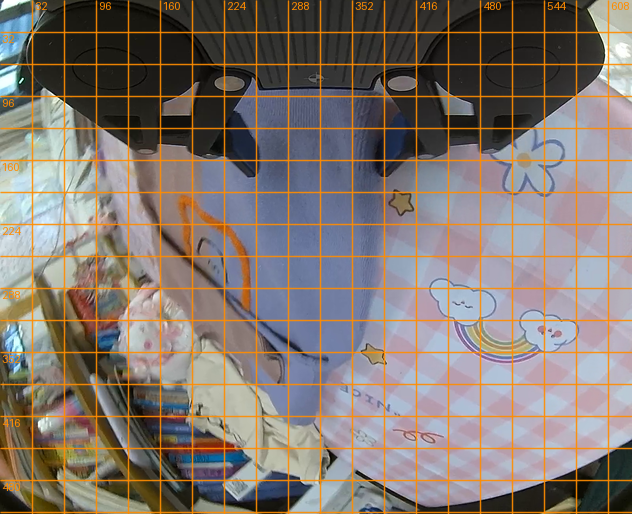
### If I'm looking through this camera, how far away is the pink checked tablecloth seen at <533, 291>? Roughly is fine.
13 centimeters

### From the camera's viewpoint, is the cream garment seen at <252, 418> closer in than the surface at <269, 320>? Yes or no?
No

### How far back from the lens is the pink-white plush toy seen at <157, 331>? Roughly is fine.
51 centimeters

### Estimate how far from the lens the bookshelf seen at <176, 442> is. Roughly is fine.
47 centimeters

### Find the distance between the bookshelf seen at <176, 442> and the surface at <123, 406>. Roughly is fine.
14 centimeters

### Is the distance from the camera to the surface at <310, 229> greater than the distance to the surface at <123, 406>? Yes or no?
No

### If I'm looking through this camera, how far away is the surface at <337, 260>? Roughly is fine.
20 centimeters

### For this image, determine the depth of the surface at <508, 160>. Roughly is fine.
12 centimeters

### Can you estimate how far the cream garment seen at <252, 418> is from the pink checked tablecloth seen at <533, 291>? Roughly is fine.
48 centimeters

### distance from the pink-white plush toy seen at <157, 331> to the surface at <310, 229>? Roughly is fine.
48 centimeters

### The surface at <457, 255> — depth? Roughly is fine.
16 centimeters

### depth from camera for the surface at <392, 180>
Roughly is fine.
16 centimeters

